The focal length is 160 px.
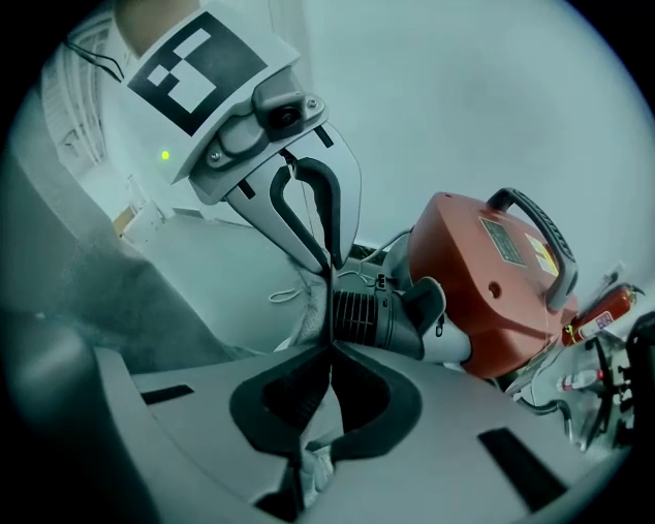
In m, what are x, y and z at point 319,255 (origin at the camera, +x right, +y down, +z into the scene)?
(-0.007, -0.005, 0.133)

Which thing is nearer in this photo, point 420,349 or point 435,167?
point 420,349

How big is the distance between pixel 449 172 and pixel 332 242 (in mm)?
434

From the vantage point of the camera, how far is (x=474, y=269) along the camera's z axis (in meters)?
0.089

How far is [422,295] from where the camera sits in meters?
0.105

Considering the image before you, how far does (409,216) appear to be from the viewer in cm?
47.5

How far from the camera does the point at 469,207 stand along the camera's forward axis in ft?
0.457

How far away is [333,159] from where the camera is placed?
105 millimetres

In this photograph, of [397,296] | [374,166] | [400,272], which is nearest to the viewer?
[397,296]

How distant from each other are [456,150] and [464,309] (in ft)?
1.370

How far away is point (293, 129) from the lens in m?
0.084

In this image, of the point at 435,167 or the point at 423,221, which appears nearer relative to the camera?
the point at 423,221

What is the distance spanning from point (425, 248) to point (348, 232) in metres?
0.085

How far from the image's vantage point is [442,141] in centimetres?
27.0

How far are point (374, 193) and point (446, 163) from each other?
0.227 metres

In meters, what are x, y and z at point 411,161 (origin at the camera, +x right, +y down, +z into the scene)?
(0.223, -0.270, 0.345)

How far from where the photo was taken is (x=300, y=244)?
0.411ft
